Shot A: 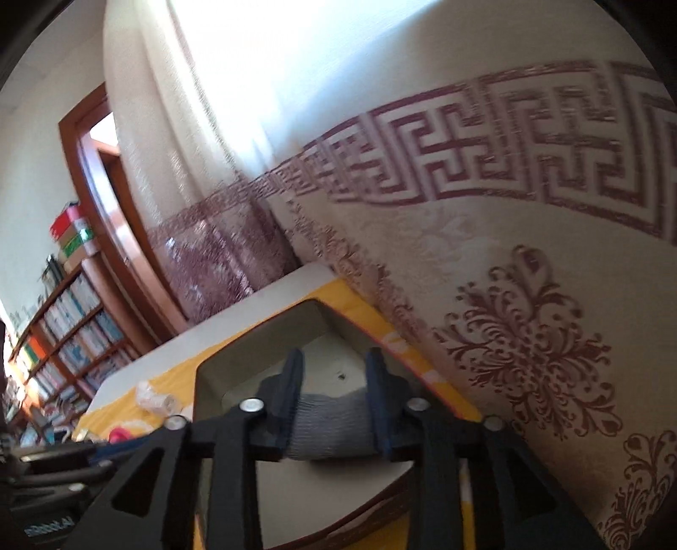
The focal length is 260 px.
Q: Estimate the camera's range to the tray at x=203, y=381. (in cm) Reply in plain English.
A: I'd say 26.6 cm.
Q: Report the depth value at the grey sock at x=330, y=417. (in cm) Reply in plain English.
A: The camera is 15.1 cm from the grey sock at x=330, y=417.
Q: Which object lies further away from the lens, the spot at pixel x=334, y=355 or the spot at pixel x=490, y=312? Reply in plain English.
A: The spot at pixel x=334, y=355, it's more distant.
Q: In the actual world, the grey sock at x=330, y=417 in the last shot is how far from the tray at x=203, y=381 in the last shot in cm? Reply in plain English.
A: Just about 19.3 cm.
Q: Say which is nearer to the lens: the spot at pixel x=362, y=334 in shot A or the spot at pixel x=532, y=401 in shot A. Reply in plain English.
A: The spot at pixel x=532, y=401 in shot A is nearer.
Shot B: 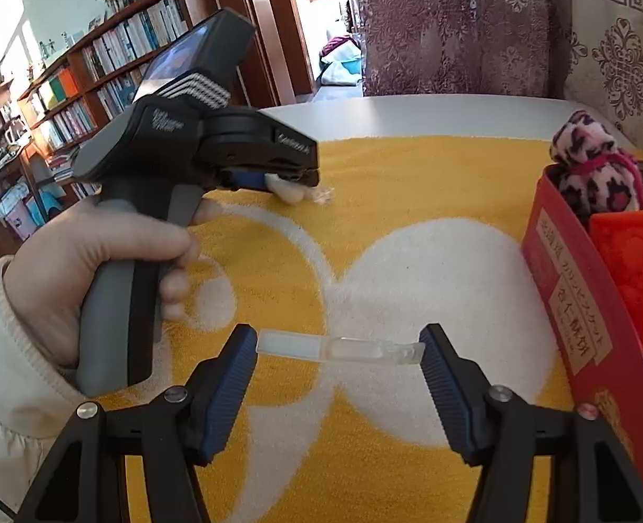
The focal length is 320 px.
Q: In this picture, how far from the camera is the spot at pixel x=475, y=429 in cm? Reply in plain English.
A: Roughly 6.6 cm.
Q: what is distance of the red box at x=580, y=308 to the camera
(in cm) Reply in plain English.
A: Close to 11.4 cm.
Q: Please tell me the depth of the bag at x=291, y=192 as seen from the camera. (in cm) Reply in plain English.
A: Looks like 26.0 cm.
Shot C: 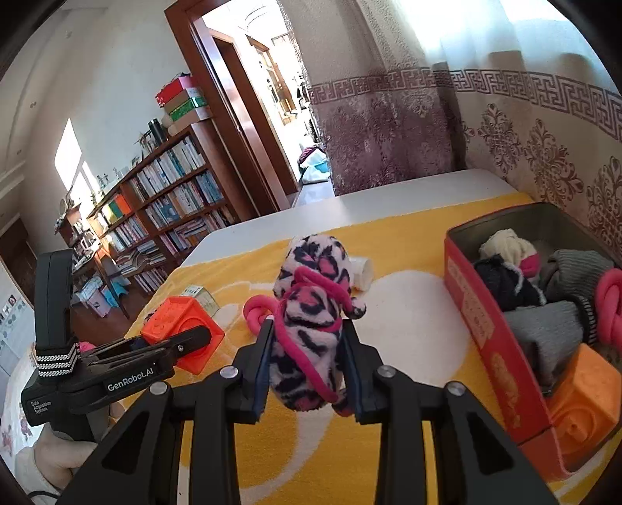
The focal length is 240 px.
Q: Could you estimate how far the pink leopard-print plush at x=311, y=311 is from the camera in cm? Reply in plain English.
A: Estimated at 9.9 cm.
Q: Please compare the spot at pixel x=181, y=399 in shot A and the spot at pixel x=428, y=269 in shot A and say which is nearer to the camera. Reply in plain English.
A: Going with the spot at pixel x=428, y=269 in shot A.
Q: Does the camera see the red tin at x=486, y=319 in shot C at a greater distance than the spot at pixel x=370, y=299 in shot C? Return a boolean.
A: false
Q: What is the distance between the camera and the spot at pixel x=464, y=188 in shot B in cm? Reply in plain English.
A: Looks like 24.0 cm.
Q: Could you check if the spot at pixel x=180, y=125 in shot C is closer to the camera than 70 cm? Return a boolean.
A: false
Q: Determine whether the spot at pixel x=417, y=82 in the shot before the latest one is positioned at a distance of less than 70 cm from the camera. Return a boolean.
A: true
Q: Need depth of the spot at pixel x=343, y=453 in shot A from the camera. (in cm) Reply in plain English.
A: Estimated at 14.8 cm.
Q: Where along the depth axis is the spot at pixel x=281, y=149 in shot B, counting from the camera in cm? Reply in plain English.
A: Maybe 16.0 cm.
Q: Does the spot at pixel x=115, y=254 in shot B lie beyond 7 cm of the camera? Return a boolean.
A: true
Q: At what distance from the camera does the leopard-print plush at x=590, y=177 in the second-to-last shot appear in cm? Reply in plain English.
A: Its depth is about 12.3 cm.
